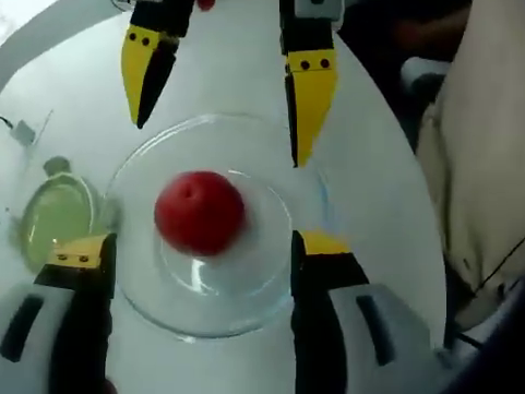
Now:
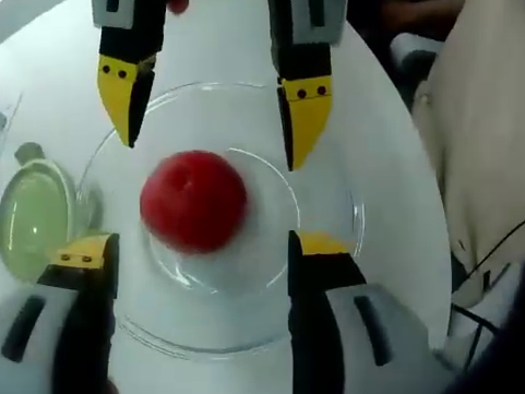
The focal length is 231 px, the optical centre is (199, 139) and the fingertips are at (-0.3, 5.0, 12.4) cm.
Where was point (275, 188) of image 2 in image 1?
[272, 206]
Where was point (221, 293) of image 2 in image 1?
[221, 293]
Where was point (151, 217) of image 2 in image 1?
[162, 223]
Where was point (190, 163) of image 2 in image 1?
[197, 177]
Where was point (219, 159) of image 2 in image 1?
[221, 177]
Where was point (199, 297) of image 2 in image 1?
[200, 296]
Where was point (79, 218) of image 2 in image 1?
[100, 226]
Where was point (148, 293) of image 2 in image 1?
[159, 291]
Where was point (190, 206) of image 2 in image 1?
[193, 214]
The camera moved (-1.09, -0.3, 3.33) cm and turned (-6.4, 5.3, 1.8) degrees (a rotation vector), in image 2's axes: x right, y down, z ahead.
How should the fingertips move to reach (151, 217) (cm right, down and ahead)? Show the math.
In image 1: (162, 223)
Lens distortion: small
With the camera's turn undone = (162, 223) rotated by (6.4, -5.3, -1.8) degrees = (144, 197)
Disparity in y = 197 - 217 = -20 px
Pixels from centre = 197 - 139 = 58 px
Depth = (focal length × move down - pixels from centre × move ahead) / disparity = (231 × (-0.3) - 58 × 3.33) / (-20) = (-69.3 - 193.14) / (-20) = -262.44 / (-20) = 13.1 cm
Right of the camera ≈ -2.9 cm
Down from the camera ≈ 4.7 cm
Offset = (right, down, depth) - fingertips = (-2.9, 4.7, 13.1) - (-0.3, 5.0, 12.4) = (-2.6, -0.3, 0.7) cm
Between the fingers? maybe
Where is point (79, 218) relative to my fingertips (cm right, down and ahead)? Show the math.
In image 1: (100, 226)
Lens distortion: significant, but it mostly cancels in the depth
With the camera's turn undone = (100, 226) rotated by (6.4, -5.3, -1.8) degrees = (80, 204)
Disparity in y = 204 - 218 = -14 px
Pixels from centre = 204 - 139 = 65 px
Depth = (focal length × move down - pixels from centre × move ahead) / disparity = (231 × (-0.3) - 65 × 3.33) / (-14) = (-69.3 - 216.45) / (-14) = -285.75 / (-14) = 20.4 cm
Right of the camera ≈ -12.4 cm
Down from the camera ≈ 8.2 cm
Offset = (right, down, depth) - fingertips = (-12.4, 8.2, 20.4) - (-0.3, 5.0, 12.4) = (-12.1, 3.2, 8.0) cm
Between the fingers? no
